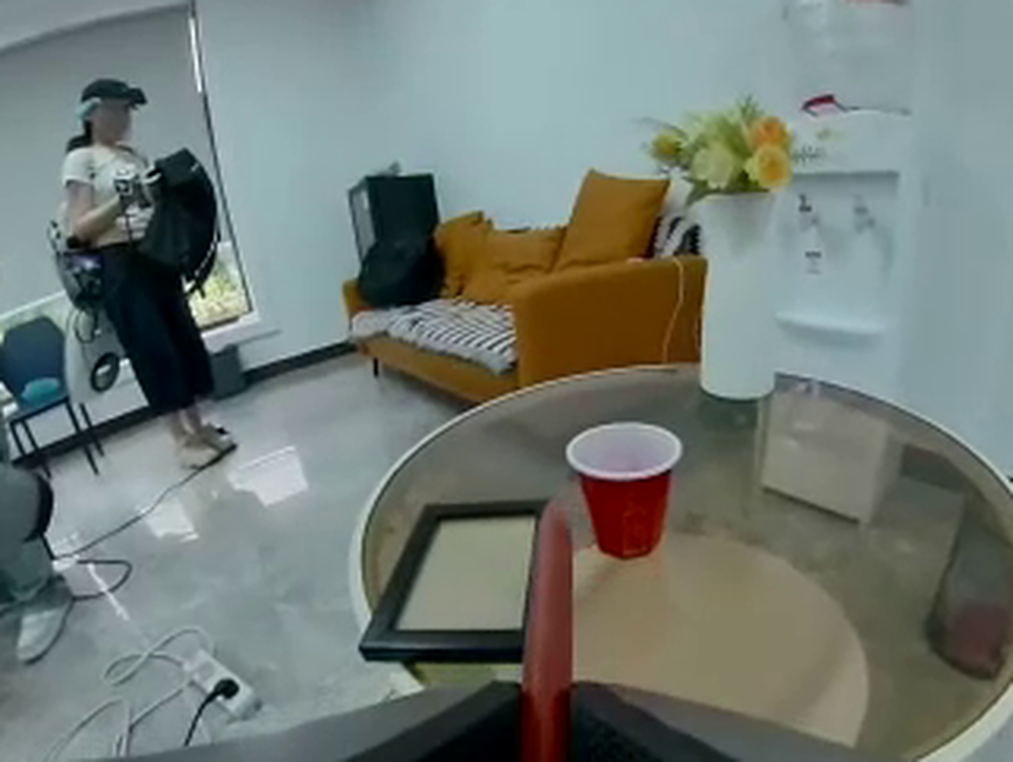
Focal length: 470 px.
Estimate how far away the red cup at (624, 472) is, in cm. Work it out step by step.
Actual size ≈ 9.1 cm
Endpoints: (624, 423), (624, 555)
Size in pixels = 555 - 423 = 132 px
Distance from the camera = focal length × actual size / size in pixels = 470 × 9.1 / 132 = 32.4 cm
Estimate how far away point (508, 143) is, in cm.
183.9
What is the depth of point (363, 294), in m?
2.10
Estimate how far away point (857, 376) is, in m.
0.84
